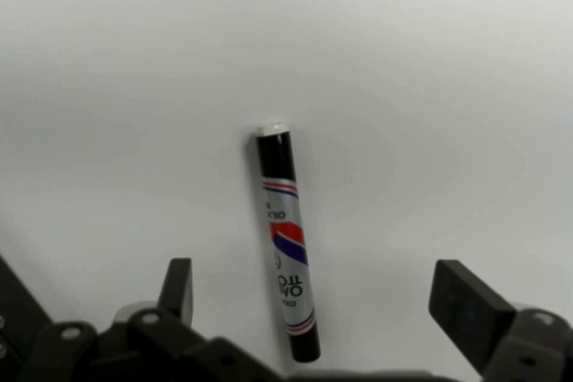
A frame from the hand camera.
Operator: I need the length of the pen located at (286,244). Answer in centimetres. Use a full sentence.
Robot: The maximum extent of the pen located at (286,244) is roughly 12 cm.
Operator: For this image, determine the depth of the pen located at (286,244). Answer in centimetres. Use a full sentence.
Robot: In camera coordinates, the pen located at (286,244) has a depth of 21 cm.
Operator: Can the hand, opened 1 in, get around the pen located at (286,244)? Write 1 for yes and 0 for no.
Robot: 1
